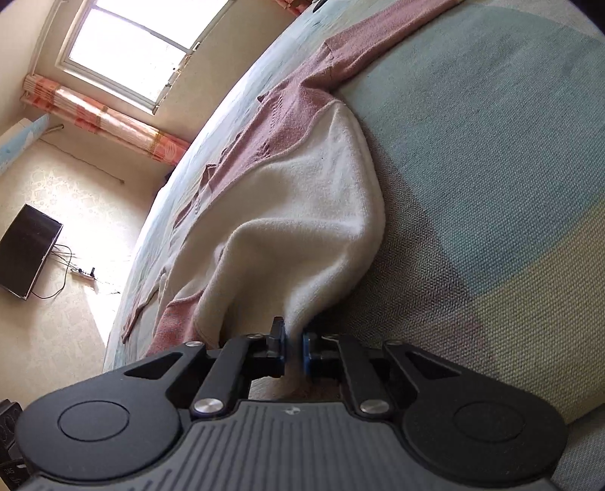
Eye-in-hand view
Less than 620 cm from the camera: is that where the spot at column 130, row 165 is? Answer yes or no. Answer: Yes.
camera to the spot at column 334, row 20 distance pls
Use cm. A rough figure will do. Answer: Around 42 cm.
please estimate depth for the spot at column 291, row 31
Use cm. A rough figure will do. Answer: Around 83 cm.
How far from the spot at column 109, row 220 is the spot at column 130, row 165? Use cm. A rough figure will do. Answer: Around 72 cm.
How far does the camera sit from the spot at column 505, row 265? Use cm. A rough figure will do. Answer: Around 9 cm.
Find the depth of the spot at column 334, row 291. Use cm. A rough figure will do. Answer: Around 13 cm.
